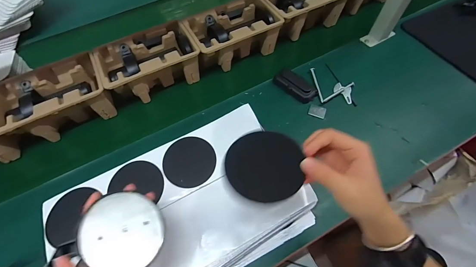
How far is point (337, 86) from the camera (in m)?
0.592
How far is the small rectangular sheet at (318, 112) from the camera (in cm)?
57.3
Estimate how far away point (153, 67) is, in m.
0.567
